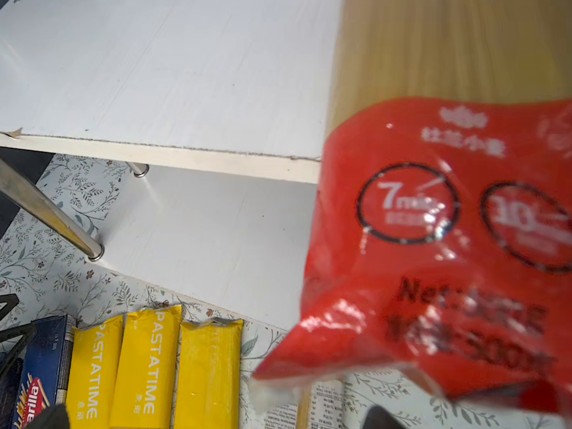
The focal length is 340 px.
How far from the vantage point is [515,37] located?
11.6cm

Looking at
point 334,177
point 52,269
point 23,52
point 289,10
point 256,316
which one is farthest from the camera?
point 52,269

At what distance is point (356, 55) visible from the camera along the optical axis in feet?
0.41

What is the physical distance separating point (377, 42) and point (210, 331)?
40.4 cm

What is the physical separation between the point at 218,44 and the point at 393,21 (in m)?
0.11

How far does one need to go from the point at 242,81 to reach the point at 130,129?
0.07 m

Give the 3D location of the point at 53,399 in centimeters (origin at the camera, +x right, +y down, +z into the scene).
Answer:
(-32.9, 24.8, 40.7)

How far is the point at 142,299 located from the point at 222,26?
0.43m

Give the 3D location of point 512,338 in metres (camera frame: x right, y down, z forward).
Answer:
(0.041, 0.022, 0.073)

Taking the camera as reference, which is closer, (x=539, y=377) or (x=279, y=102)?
(x=539, y=377)

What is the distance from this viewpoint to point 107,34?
0.25 metres

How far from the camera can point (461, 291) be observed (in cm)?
7.4

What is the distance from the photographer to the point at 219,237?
472 mm

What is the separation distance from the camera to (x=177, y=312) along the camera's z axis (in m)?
0.48

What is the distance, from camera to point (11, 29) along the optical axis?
11.69 inches

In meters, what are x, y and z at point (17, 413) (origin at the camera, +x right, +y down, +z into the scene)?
(-0.386, 0.271, 0.401)

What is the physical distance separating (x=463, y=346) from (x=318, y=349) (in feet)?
0.09

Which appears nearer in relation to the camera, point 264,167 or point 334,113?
point 334,113

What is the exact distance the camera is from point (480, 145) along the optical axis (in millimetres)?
92

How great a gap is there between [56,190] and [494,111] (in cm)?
80.8

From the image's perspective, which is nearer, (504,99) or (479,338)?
(479,338)

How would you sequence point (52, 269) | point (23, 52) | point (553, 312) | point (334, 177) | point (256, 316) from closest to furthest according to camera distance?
point (553, 312) → point (334, 177) → point (23, 52) → point (256, 316) → point (52, 269)

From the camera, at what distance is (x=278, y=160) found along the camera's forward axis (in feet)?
0.50
